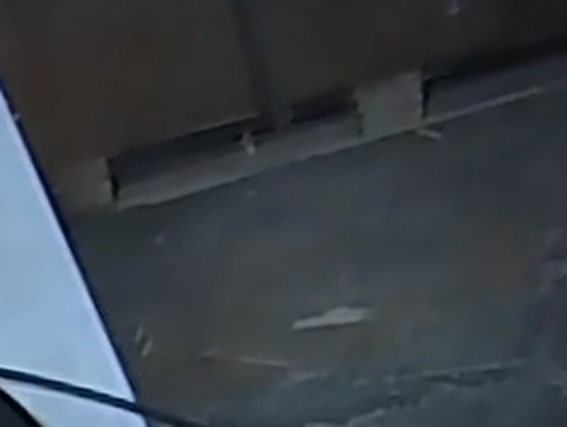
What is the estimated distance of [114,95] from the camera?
5.326 feet

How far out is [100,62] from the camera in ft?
5.167

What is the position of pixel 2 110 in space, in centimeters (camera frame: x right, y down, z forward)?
(-14.6, -5.4, 71.1)

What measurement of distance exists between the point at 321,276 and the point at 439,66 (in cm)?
35.9

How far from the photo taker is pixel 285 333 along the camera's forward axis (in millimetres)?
1556

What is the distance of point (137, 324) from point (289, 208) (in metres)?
0.284

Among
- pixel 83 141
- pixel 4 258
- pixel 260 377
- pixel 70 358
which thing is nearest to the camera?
pixel 70 358

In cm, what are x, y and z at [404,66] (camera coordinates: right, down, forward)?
(16.0, -19.4, 178.7)

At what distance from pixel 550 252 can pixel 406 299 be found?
188 millimetres

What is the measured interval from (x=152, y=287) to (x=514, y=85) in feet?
1.939

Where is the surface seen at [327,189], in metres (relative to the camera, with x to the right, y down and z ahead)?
(0.057, -0.031, 1.767)

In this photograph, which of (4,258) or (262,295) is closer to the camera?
(4,258)

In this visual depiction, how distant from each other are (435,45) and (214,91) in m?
0.304

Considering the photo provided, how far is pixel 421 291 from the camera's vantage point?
1.589 metres

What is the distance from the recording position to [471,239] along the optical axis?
5.457 ft

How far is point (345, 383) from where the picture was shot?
1.494 m

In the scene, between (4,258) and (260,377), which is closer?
(4,258)

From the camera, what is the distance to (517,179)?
1.741 meters

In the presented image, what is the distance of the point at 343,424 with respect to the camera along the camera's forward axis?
1446 mm

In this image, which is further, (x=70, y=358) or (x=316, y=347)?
(x=316, y=347)

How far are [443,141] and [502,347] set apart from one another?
0.390 metres

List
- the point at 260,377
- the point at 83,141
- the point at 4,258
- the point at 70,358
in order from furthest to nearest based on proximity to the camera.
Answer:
the point at 83,141, the point at 260,377, the point at 4,258, the point at 70,358

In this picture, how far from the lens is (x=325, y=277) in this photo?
1.631 meters
